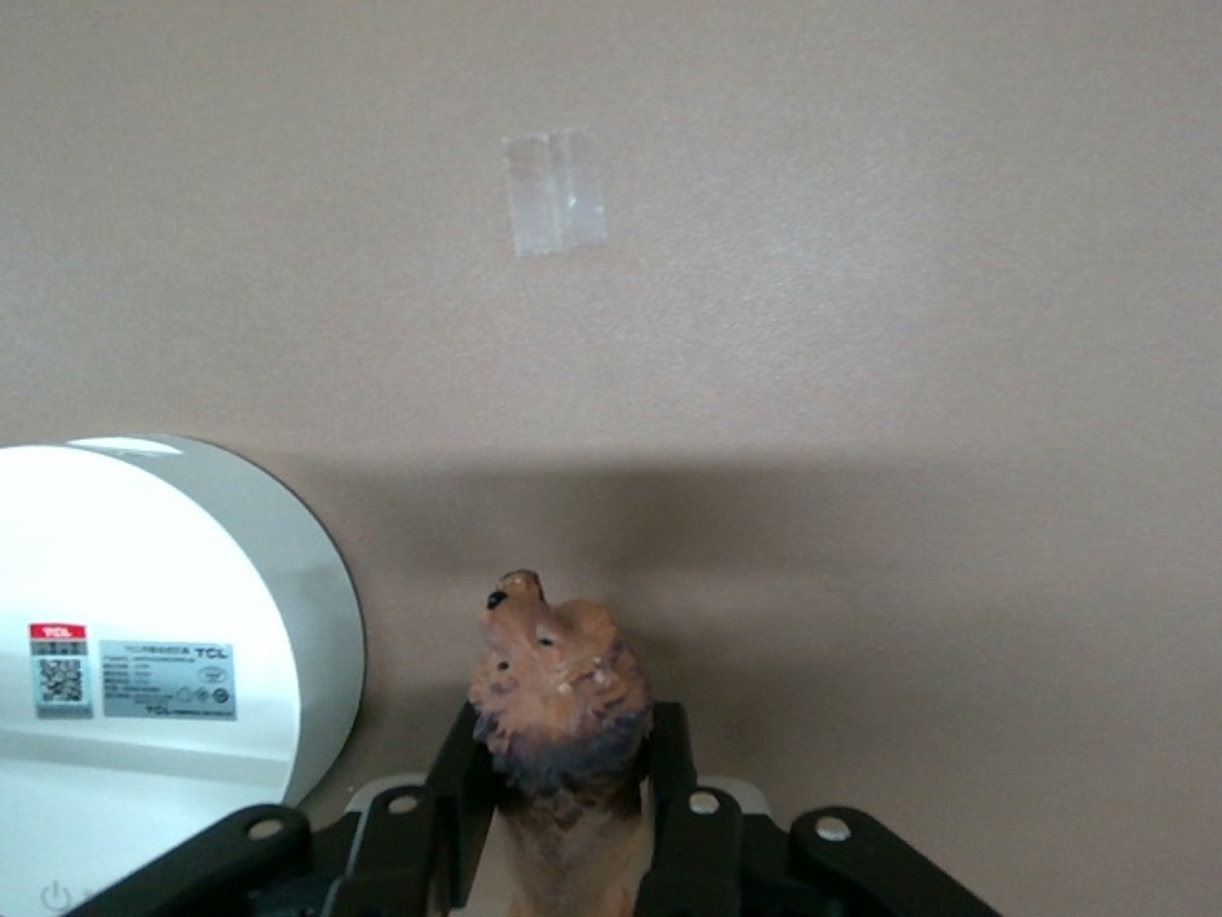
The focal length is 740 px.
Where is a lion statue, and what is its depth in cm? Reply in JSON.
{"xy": [556, 717], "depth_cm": 13.0}
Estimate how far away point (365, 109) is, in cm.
18.7
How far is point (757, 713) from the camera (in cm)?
19.6
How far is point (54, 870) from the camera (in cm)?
17.5
